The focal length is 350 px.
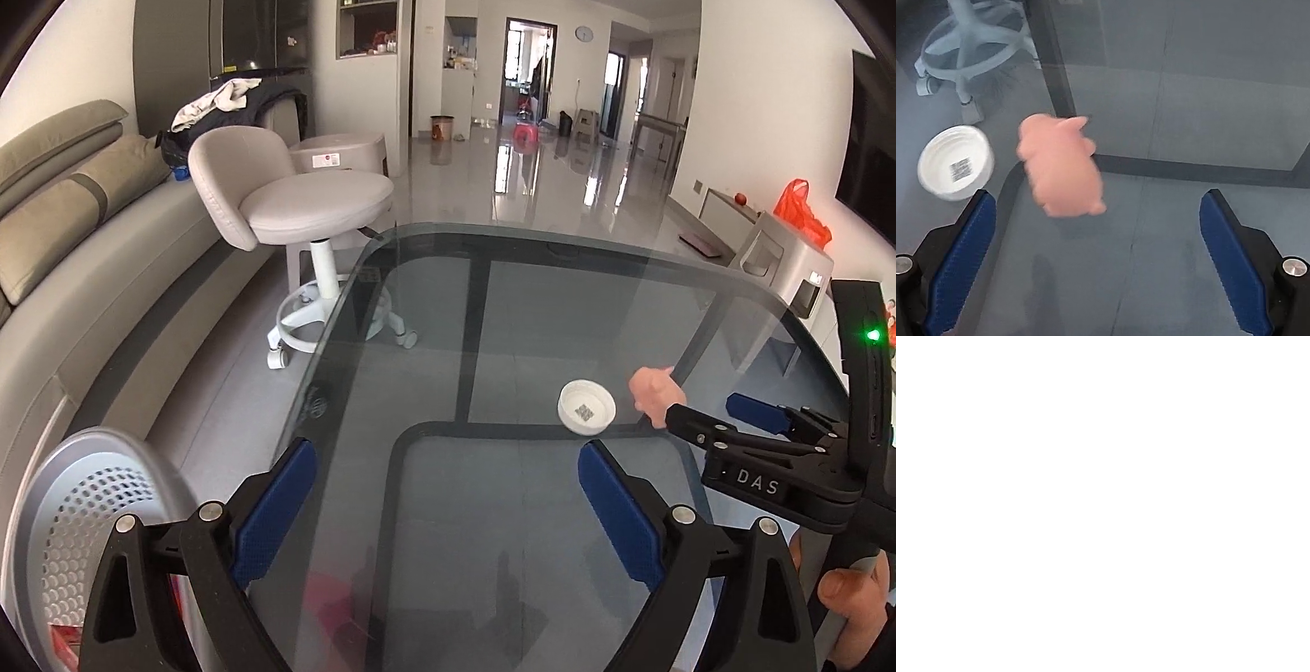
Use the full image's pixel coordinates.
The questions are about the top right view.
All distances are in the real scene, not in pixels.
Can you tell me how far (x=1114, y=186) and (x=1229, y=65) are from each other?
11.9 centimetres

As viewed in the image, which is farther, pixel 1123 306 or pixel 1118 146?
pixel 1118 146

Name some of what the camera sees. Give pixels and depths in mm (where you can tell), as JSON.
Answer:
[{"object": "pink toy pig", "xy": [1062, 168], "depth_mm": 133}, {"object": "glass table", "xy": [1208, 81]}, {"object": "small white dish", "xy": [955, 162], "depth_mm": 162}]

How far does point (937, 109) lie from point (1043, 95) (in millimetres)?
77

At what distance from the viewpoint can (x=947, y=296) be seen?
7.4 cm

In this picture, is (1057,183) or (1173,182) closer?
(1057,183)

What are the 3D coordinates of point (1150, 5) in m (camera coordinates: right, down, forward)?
(0.040, -0.133, 0.258)

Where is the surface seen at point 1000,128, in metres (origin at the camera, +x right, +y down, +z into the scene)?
(-0.062, -0.023, 0.200)

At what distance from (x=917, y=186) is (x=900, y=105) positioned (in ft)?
0.265

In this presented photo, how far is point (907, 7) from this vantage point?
29.1cm

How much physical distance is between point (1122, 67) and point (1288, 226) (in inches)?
5.66

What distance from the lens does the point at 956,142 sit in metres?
0.165

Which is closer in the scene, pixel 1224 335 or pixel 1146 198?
pixel 1224 335

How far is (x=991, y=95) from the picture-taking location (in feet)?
0.713

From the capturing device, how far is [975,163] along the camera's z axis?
15.9 centimetres

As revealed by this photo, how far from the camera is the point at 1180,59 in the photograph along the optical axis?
0.221 m

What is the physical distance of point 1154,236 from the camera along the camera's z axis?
0.509 ft

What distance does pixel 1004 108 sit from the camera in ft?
0.688
